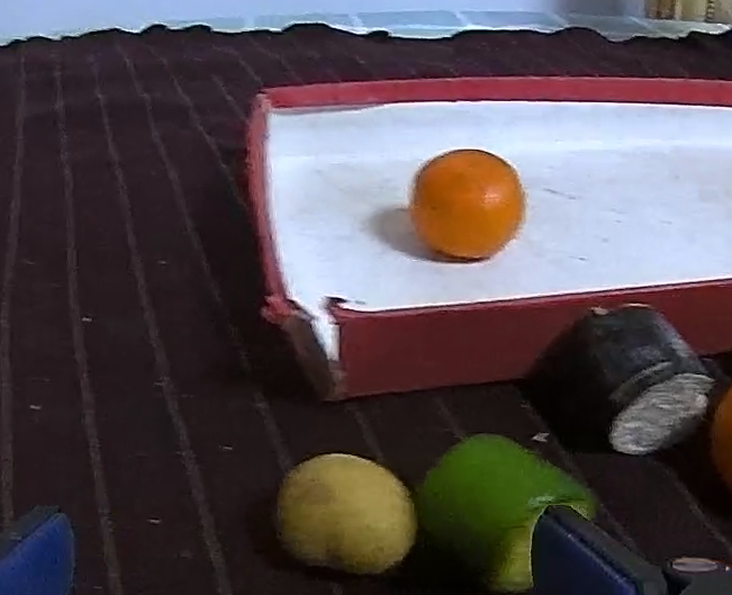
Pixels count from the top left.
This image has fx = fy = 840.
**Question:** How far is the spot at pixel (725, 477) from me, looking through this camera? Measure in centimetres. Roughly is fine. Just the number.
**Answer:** 20

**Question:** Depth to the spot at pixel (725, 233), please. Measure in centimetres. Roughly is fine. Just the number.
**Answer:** 34

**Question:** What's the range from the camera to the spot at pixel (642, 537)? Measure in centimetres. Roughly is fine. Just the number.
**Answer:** 20

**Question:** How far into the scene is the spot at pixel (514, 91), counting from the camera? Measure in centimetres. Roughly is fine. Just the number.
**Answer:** 40

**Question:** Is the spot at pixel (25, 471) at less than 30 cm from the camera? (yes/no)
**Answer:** yes

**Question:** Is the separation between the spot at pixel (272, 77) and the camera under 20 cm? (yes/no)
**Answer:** no

